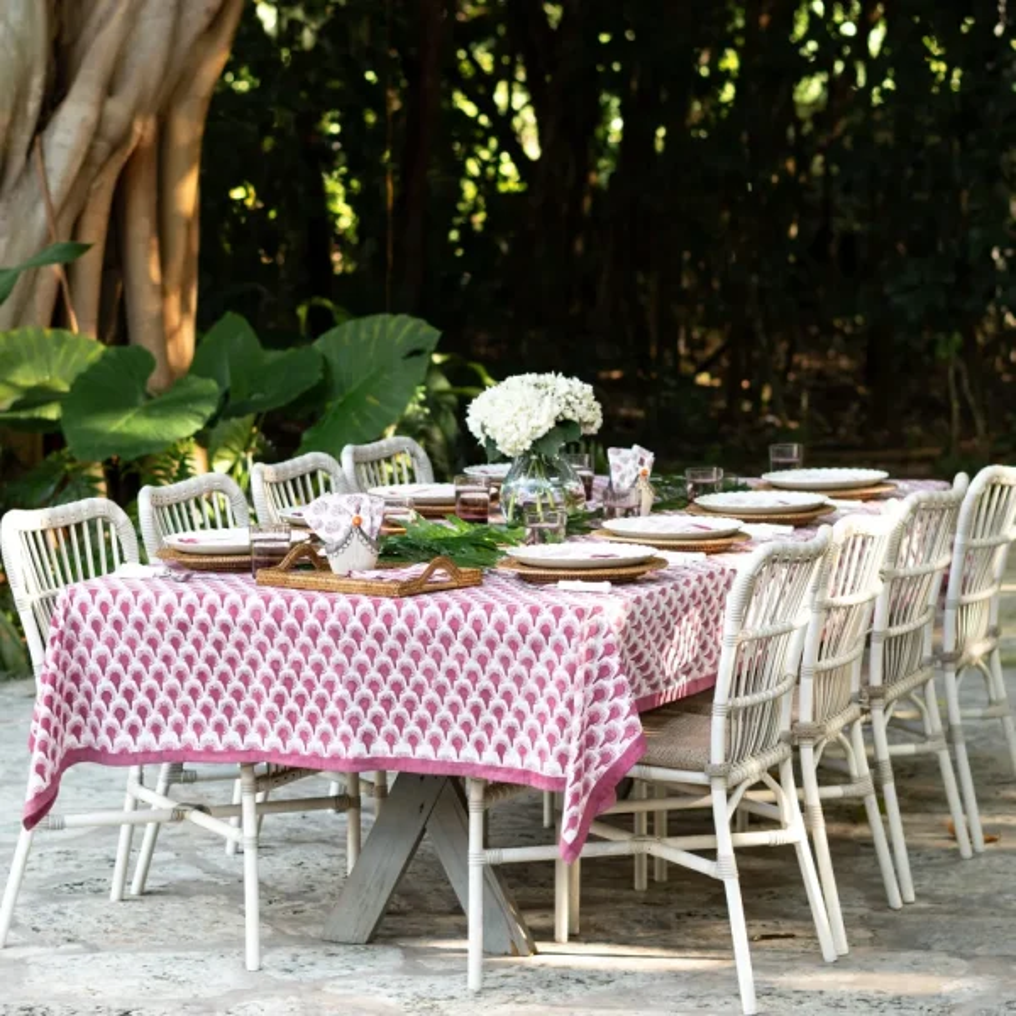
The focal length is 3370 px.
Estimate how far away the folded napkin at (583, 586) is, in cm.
615.0
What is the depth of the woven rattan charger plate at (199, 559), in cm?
650.3
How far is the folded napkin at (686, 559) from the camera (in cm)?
673.4
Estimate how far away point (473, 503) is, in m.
7.25
